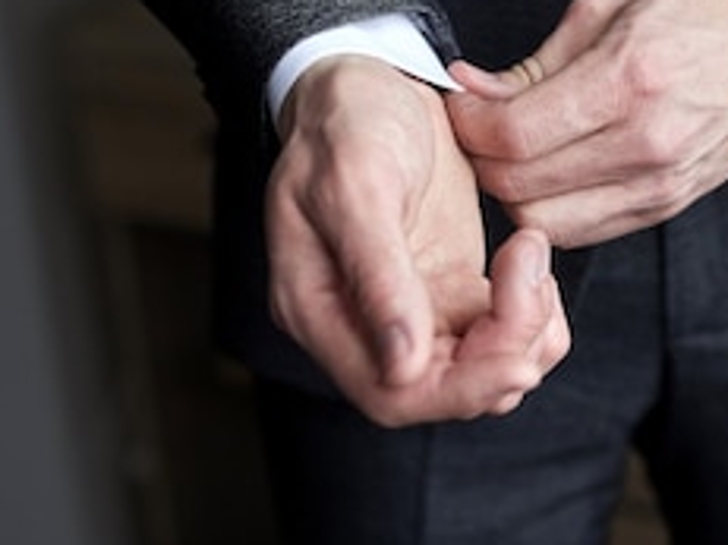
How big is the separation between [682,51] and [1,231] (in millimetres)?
1307

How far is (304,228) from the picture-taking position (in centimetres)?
69

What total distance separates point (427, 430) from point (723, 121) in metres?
0.28

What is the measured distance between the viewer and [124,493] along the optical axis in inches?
80.4

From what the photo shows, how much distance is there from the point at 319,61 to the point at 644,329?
0.82 ft

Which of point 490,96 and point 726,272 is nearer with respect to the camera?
point 490,96

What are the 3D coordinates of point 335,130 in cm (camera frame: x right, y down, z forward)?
(-1, -5, 68)

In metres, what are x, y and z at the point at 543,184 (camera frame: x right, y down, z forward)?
(0.07, -0.03, 0.70)

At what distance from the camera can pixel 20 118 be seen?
184 centimetres

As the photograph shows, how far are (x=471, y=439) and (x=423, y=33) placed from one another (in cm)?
25

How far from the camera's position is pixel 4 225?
1.90 meters

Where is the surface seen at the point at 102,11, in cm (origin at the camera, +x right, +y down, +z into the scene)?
(-25, -25, 180)

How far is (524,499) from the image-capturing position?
946mm

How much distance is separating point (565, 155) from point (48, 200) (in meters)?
1.26

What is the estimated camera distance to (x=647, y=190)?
0.71 m

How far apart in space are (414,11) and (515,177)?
91mm

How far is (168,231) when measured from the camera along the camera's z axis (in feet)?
6.17

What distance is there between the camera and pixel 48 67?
1851 millimetres

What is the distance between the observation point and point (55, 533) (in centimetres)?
203
